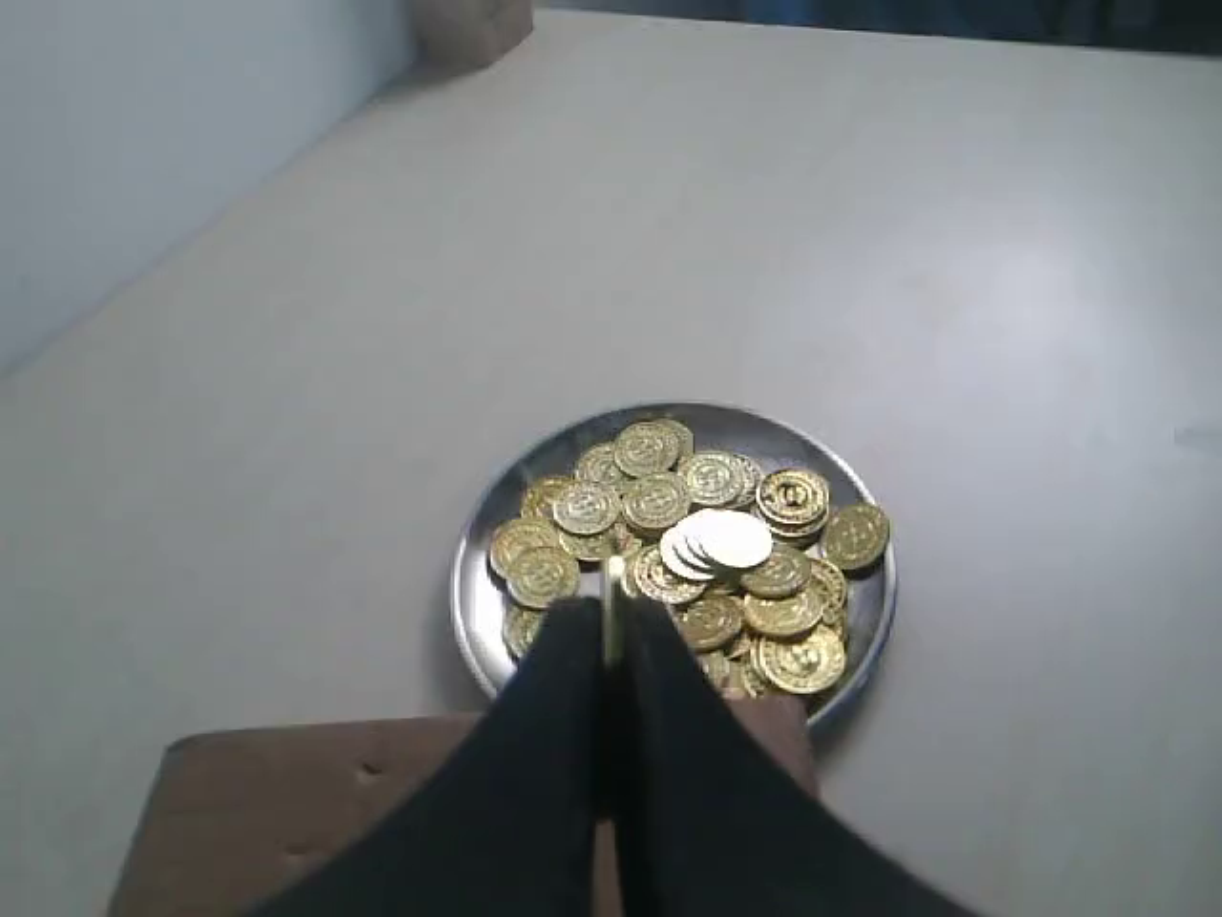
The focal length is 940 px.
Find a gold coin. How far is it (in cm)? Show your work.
Position in the image: (541, 577)
Edges: (508, 587), (575, 565)
Apparent span = √((575 − 508)² + (587 − 565)²) = 71 px
Physical span ≈ 3.3 cm
Depth = focal length × physical span ÷ apparent span = 940 × 3.3 ÷ 71 = 43.7 cm
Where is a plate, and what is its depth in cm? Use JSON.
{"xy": [774, 444], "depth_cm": 48.4}
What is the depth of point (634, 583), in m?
0.44
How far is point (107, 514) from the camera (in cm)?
51.6
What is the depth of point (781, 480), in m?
0.47
